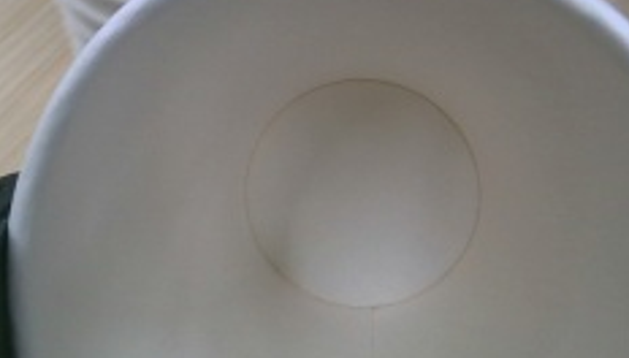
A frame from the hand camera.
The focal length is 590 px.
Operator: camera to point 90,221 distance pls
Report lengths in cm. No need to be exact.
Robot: It's roughly 7 centimetres from the lens.
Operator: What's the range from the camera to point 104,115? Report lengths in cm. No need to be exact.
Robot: Its depth is about 6 centimetres.
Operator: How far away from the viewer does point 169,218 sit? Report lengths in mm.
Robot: Approximately 84 millimetres.
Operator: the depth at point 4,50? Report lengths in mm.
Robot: It's 243 millimetres away.
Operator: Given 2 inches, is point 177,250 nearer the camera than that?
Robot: No.
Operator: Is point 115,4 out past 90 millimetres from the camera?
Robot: Yes.
